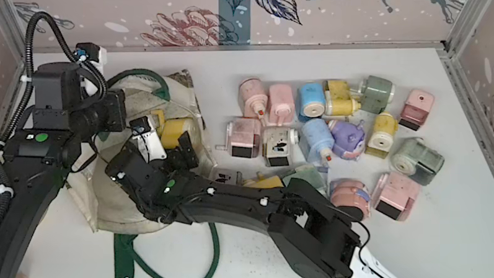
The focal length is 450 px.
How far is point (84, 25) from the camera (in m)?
1.23
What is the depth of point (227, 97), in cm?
113.9
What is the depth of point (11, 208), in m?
0.49
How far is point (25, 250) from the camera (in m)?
0.50
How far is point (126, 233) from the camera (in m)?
0.87
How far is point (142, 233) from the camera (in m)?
0.89
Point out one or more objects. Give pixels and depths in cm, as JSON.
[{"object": "pink boxy pencil sharpener", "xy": [397, 195], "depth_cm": 89.8}, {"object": "pink square pencil sharpener", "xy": [416, 107], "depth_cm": 103.4}]
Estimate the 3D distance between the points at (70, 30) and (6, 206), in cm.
81.3
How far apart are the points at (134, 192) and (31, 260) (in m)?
0.28
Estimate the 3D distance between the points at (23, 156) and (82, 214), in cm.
34.6
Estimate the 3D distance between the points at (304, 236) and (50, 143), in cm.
35.2
